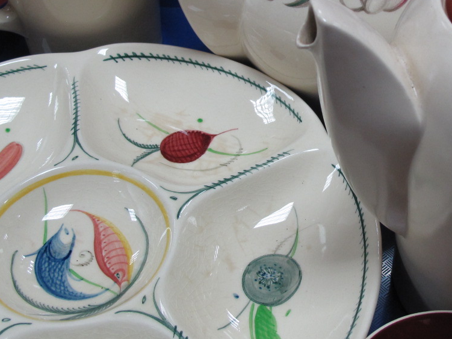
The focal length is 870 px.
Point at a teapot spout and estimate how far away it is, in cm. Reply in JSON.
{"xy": [365, 106], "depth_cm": 36.2}
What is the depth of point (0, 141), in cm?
54.2
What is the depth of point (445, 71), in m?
0.355
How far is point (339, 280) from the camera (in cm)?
47.3
